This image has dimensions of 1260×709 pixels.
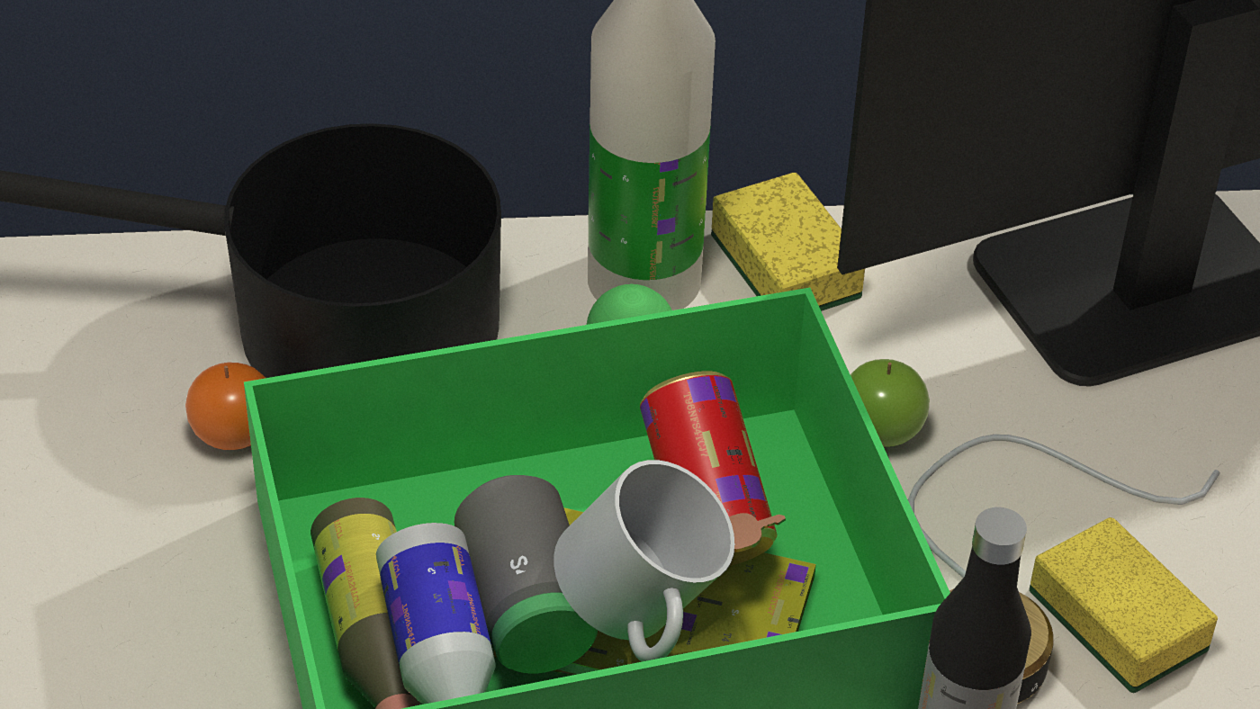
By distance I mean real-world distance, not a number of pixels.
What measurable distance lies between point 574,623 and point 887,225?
38.2 cm

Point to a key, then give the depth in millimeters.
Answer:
[751,529], 1687 millimeters

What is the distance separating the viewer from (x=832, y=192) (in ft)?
7.880

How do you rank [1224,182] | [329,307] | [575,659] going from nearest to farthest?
1. [575,659]
2. [329,307]
3. [1224,182]

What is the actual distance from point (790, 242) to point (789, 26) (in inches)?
14.44

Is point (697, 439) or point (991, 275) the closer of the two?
point (697, 439)

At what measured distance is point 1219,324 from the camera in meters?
1.947

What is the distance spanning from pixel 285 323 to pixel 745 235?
14.51 inches

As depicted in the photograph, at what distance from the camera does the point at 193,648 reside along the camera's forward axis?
1714 millimetres

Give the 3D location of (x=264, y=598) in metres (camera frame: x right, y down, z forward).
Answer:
(-0.249, 0.166, 1.745)

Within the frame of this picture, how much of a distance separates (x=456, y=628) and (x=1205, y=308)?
2.251 feet

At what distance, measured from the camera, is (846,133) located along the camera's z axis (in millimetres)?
2353

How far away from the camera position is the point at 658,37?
1.780 metres

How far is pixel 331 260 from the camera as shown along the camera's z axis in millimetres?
1983

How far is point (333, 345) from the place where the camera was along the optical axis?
1.816m

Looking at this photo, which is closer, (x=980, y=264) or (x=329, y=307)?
(x=329, y=307)

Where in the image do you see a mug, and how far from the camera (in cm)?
(665, 533), 168.8 cm

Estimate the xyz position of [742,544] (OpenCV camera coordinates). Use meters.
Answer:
(0.073, 0.125, 1.680)

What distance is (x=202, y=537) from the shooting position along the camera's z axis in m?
1.783
